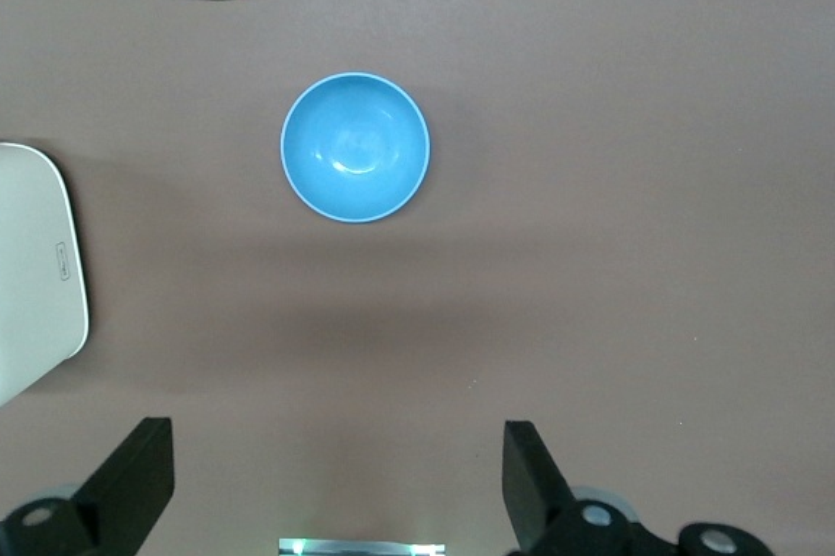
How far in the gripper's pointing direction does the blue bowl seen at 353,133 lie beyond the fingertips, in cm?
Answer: ~38.9 centimetres
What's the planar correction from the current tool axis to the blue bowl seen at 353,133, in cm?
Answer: 1.2 centimetres left, 11.2 centimetres up
